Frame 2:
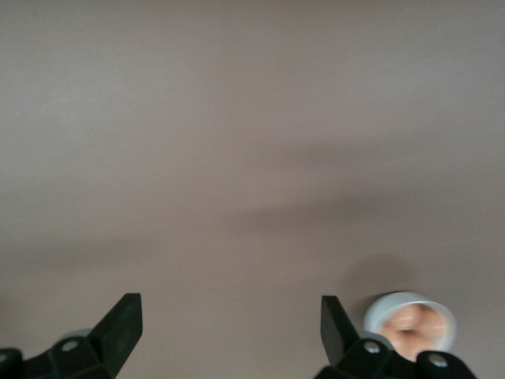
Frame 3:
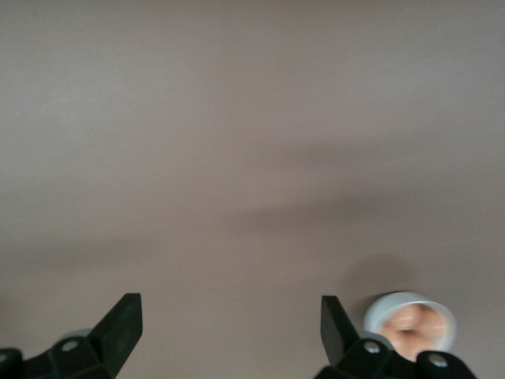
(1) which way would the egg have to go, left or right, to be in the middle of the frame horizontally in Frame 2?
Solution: left
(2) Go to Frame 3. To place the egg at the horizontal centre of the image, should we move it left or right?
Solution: left
